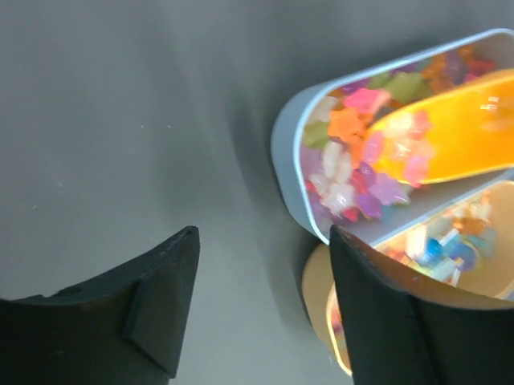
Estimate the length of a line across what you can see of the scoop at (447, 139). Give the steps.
True size ≈ 5.9 cm
Opposite edges: (437, 96), (456, 179)
Size in the image = √((456 − 437)² + (179 − 96)²) = 85 px
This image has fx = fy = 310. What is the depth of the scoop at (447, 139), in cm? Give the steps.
Distance = focal length × true size / size in the image = 310 × 5.9 / 85 = 21.5 cm
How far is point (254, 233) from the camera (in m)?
0.210
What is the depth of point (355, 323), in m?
0.106
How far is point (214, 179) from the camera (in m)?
0.193
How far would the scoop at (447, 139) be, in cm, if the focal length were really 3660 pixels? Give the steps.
Distance = focal length × true size / size in the image = 3660 × 5.9 / 85 = 254.0 cm
